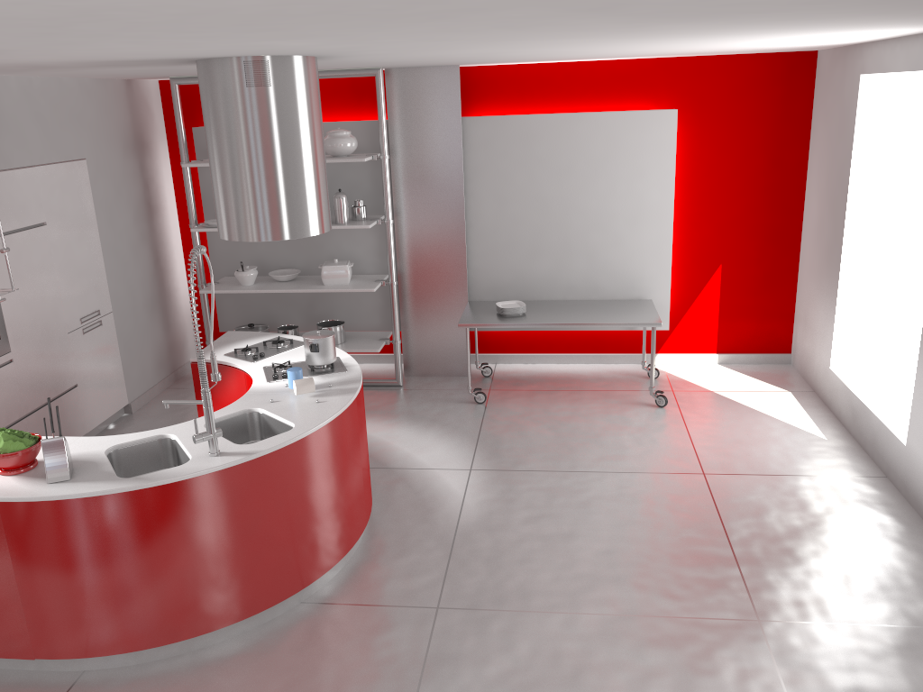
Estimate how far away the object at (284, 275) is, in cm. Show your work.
Edges: (268, 274), (300, 272)
Physical size ≈ 27.2 cm
Size in pixels = √((300 − 268)² + (274 − 272)²) = 32 px
Focal length ≈ 800 px
Depth = focal length × physical size / size in pixels = 800 × 27.2 / 32 = 680.0 cm
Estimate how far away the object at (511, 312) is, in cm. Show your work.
Edges: (498, 313), (525, 312)
Physical size ≈ 22.4 cm
Size in pixels = √((525 − 498)² + (313 − 312)²) = 27 px
Depth = focal length × physical size / size in pixels = 800 × 22.4 / 27 = 663.7 cm
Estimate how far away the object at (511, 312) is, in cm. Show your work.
Edges: (497, 313), (525, 313)
Physical size ≈ 22.4 cm
Size in pixels = 525 − 497 = 28 px
Depth = focal length × physical size / size in pixels = 800 × 22.4 / 28 = 640.0 cm
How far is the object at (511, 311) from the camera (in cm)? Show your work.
Edges: (497, 312), (525, 311)
Physical size ≈ 22.7 cm
Size in pixels = √((525 − 497)² + (312 − 311)²) = 28 px
Depth = focal length × physical size / size in pixels = 800 × 22.7 / 28 = 648.6 cm
